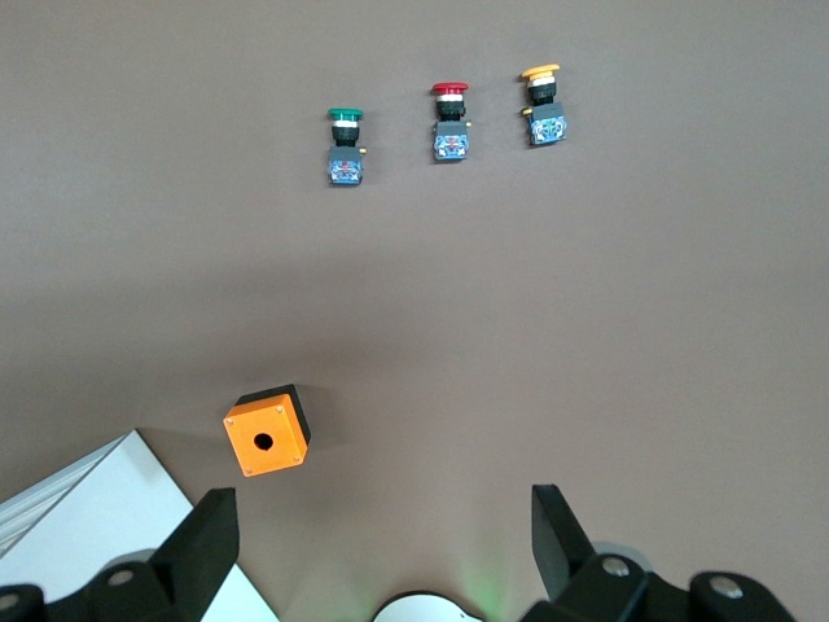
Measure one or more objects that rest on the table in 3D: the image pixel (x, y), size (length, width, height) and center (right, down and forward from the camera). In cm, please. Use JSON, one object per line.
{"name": "orange box", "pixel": [267, 430], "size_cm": [8.3, 8.1, 6.5], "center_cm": [-16.9, 13.6, 60.1]}

